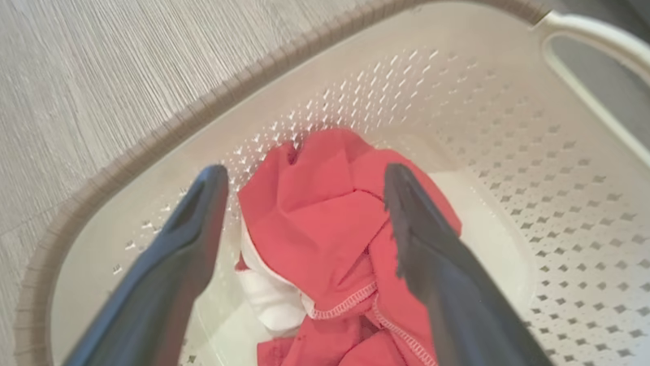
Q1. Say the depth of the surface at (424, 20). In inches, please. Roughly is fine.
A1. It's about 8 inches away.

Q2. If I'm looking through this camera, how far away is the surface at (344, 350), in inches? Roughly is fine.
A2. I'd say 11 inches.

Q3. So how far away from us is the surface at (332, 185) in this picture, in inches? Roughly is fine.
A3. 10 inches or so.

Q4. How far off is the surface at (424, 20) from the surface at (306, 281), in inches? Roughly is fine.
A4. My estimate is 6 inches.

